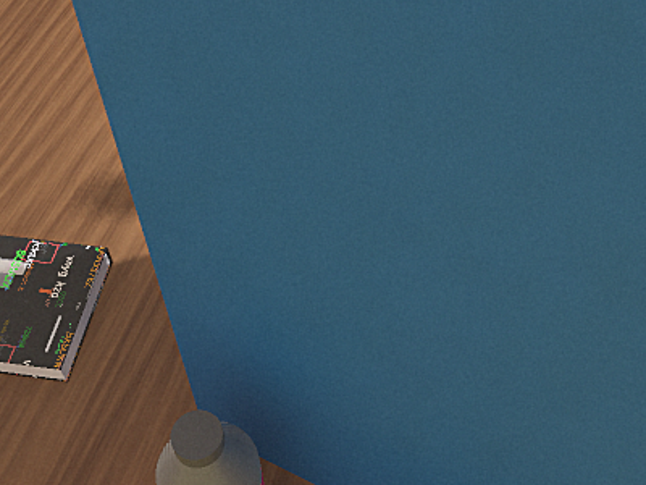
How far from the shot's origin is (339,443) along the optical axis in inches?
21.14

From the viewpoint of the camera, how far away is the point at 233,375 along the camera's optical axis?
1.755ft

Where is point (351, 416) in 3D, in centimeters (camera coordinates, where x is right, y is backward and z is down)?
(1.8, -49.2, 10.7)

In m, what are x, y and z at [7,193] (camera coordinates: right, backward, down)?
(-0.319, -0.804, -0.050)

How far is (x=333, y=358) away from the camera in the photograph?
442mm

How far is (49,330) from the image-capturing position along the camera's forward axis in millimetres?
684

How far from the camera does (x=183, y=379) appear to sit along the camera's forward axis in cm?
68.4

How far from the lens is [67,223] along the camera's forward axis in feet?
2.56

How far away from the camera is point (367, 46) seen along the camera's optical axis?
0.837 ft

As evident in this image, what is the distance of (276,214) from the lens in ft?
1.17

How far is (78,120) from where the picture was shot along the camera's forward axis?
2.833 ft
